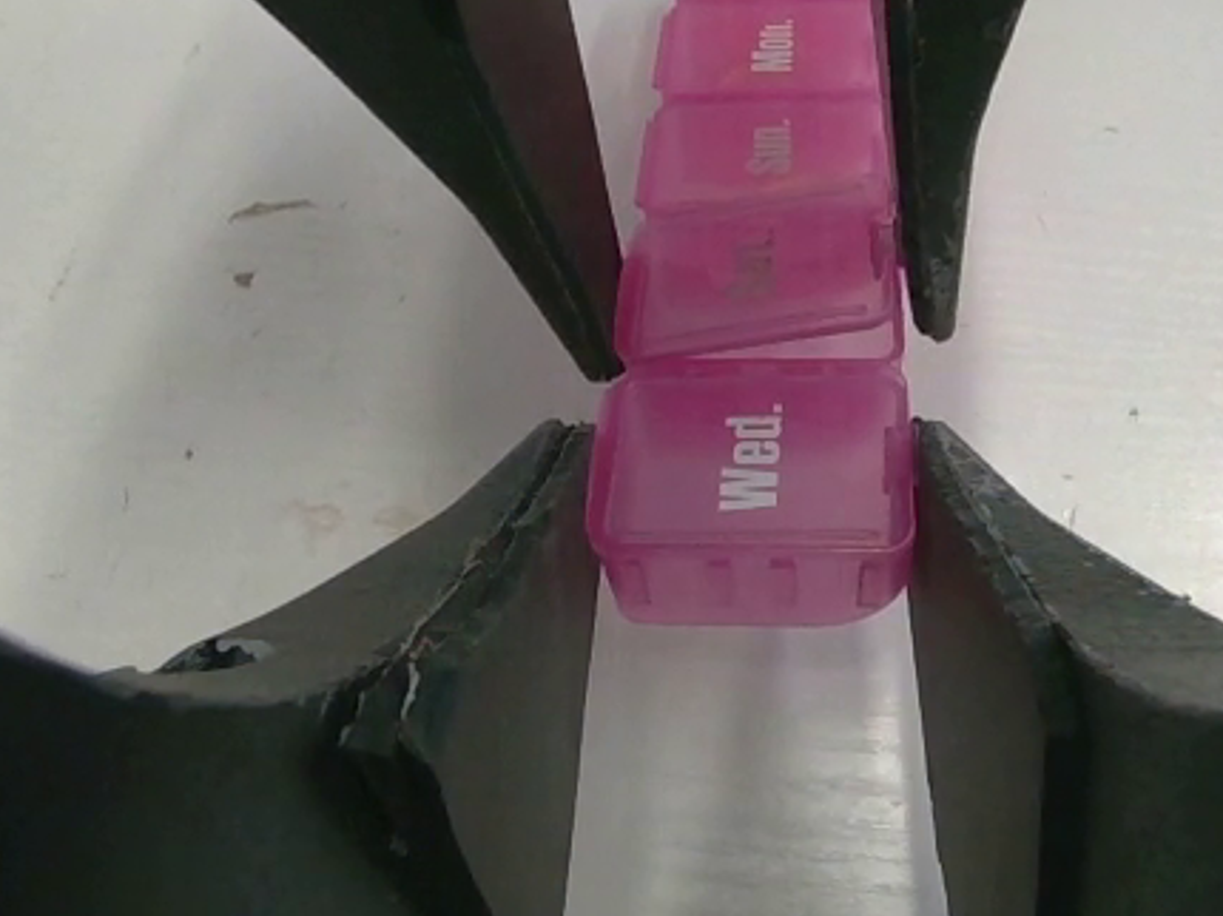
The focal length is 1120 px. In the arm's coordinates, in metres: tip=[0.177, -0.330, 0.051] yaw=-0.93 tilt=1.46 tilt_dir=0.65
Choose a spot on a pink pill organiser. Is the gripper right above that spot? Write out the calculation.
Pink pill organiser: at (749, 473)
Spot straight below the gripper: (755, 450)
Error right in the picture ~ 0.001 m
Error up in the picture ~ -0.009 m
Picture right, in the arm's axes = (cos(yaw), sin(yaw)) = (cos(-0.93), sin(-0.93)) = (0.598, -0.802)
Picture up, in the arm's axes = (-sin(yaw), cos(yaw)) = (0.802, 0.598)
Move = error right * picture right + error up * picture up = 0.001 * (0.598, -0.802) + (-0.009) * (0.802, 0.598) = (-0.007, -0.006) m
Goal = tip + move = (0.177, -0.330) + (-0.007, -0.006) = (0.170, -0.336) m
Distance to move = sqrt((-0.007)**2 + (-0.006)**2) = 0.009 m
Lined up (within 0.02 m)? 0.009 < 0.02, so yes
